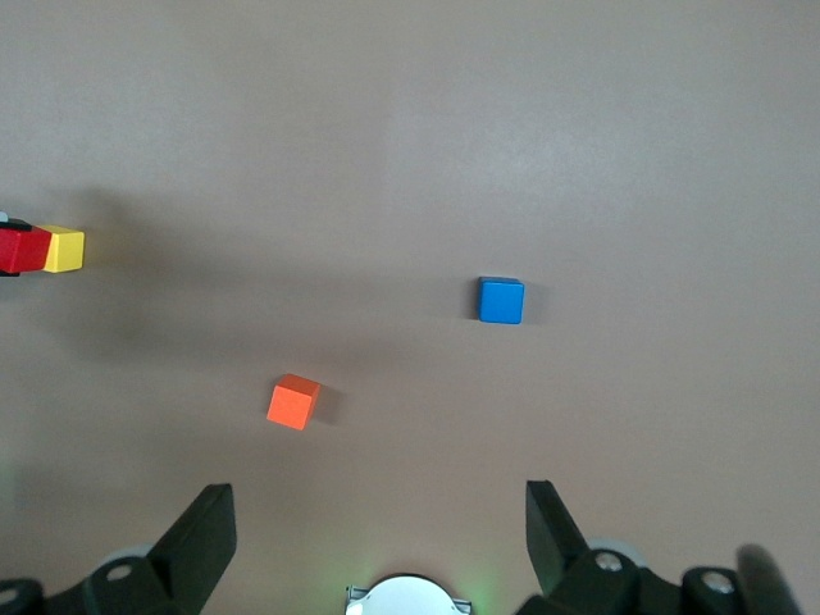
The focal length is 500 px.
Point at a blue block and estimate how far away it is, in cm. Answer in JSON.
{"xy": [500, 294], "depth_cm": 59.1}
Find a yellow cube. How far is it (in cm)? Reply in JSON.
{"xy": [67, 246], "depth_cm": 62.5}
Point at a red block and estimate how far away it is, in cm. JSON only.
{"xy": [23, 249], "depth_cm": 55.9}
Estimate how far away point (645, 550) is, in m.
0.701
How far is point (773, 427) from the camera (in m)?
0.653
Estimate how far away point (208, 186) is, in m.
0.631
